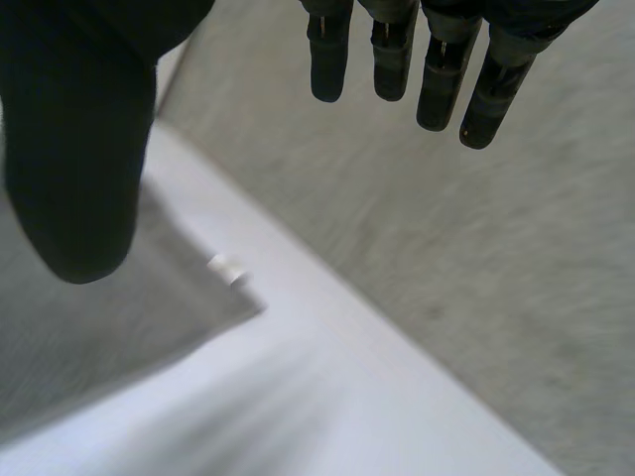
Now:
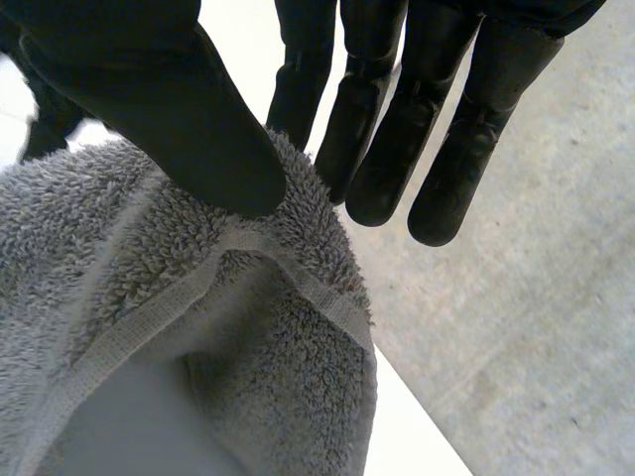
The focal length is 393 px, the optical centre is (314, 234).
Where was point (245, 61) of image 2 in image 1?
out of view
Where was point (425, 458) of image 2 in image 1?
[335, 290]
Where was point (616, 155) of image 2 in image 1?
out of view
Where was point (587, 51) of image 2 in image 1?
out of view
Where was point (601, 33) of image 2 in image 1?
out of view
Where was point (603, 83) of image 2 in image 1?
out of view
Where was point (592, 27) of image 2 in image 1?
out of view
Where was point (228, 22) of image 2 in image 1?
out of view
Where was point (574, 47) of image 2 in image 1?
out of view
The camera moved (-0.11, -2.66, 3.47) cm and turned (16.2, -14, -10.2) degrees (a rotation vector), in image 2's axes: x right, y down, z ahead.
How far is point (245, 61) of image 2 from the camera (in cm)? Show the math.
In image 1: out of view, so can't triangulate
Depth ≈ 73.3 cm
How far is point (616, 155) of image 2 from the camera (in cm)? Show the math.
In image 1: out of view, so can't triangulate
Depth ≈ 57.9 cm
